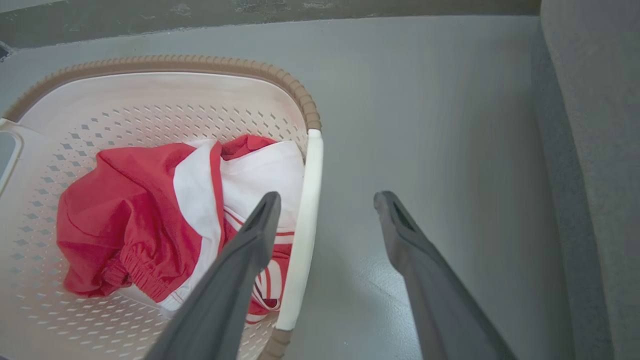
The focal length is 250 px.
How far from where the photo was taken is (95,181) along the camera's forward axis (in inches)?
9.36

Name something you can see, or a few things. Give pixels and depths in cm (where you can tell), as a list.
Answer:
- grey upholstered block [589,150]: 16.7 cm
- basket [150,63]

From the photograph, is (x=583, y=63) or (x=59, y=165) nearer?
(x=583, y=63)

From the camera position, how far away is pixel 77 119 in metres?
0.24

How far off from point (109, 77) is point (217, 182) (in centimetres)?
14.5

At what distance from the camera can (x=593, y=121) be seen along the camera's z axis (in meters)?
0.17

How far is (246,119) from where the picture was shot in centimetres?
24.4

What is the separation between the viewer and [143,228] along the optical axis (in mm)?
219

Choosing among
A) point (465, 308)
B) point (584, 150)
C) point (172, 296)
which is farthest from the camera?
point (172, 296)

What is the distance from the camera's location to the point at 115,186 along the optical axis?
23.5 cm

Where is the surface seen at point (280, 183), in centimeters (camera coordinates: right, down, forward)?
(-4.1, 0.5, 25.1)

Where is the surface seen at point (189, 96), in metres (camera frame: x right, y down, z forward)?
(-0.129, -0.081, 0.239)

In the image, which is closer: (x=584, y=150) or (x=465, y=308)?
(x=465, y=308)

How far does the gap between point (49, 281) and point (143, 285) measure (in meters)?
0.11

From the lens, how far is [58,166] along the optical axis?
0.24m

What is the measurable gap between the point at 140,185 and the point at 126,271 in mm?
87

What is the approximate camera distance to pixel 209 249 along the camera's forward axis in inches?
9.11

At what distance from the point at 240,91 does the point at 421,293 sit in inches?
8.52
